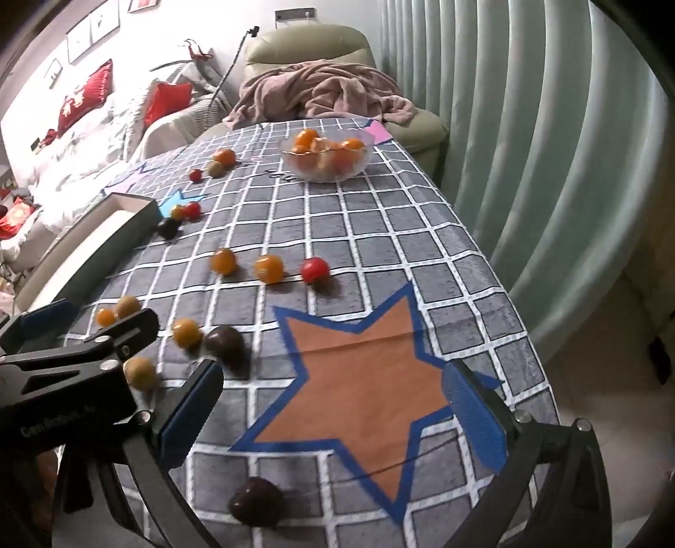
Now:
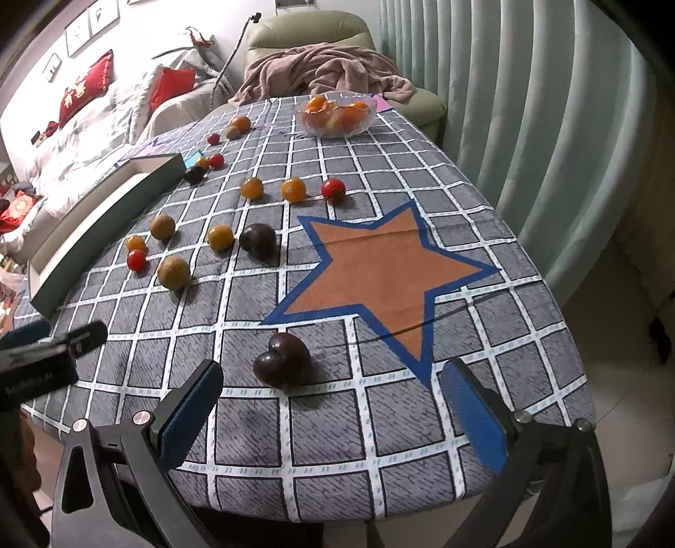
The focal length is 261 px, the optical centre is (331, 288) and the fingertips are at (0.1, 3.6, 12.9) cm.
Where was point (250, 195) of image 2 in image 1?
[222, 270]
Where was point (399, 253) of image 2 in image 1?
[387, 369]
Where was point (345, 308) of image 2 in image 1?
[319, 443]
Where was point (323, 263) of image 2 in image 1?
[298, 380]
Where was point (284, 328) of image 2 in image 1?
[254, 459]
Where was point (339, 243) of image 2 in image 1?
[318, 354]
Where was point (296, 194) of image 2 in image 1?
[271, 277]
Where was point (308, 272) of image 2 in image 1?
[281, 391]
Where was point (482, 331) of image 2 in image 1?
[469, 464]
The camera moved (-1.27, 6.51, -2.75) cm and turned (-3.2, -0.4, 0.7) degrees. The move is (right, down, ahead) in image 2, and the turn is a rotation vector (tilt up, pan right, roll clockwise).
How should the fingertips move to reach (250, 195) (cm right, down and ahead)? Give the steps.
Same point in image 1: (222, 270)
Lens distortion: too large to triangulate
Estimated depth ≈ 23.2 cm
Right of the camera ≈ -7.8 cm
Down from the camera ≈ -9.0 cm
From the fingertips = (right, down, depth) − fingertips = (-7.8, -9.0, 23.2) − (0.1, 3.6, 12.9) = (-7.9, -12.6, 10.3) cm
Between the fingers? no
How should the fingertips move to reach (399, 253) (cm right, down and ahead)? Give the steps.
Same point in image 1: (387, 369)
Lens distortion: small
Corrected for the turn = (387, 369) rotated by (3.2, 0.4, -0.7) degrees = (389, 353)
Disparity in y = 353 − 253 = 100 px
Pixels from centre = 353 − 288 = 65 px
Depth = (focal length × move down − pixels from centre × move ahead) ÷ disparity = (261 × 6.51 − 65 × (-2.75)) ÷ 100 = (1699.11 − (-178.75)) ÷ 100 = 1877.86 ÷ 100 = 18.8 cm
Right of the camera ≈ 5.1 cm
Down from the camera ≈ -2.5 cm
From the fingertips = (right, down, depth) − fingertips = (5.1, -2.5, 18.8) − (0.1, 3.6, 12.9) = (5.0, -6.1, 5.9) cm
Between the fingers? no
